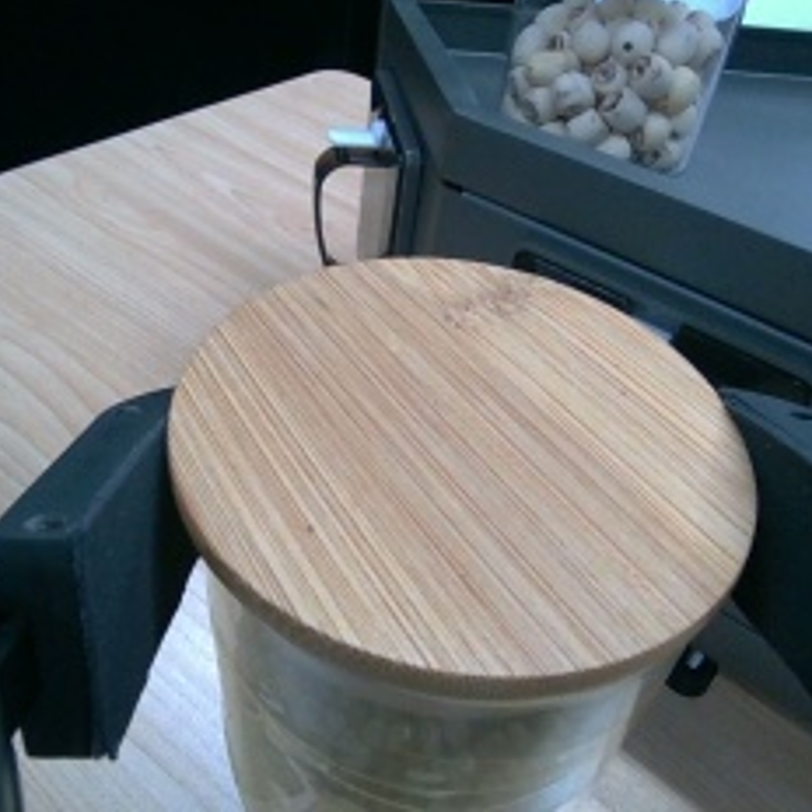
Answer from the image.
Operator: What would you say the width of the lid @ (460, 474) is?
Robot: approximately 0.062m
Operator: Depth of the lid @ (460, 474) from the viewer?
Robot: approximately 0.079m
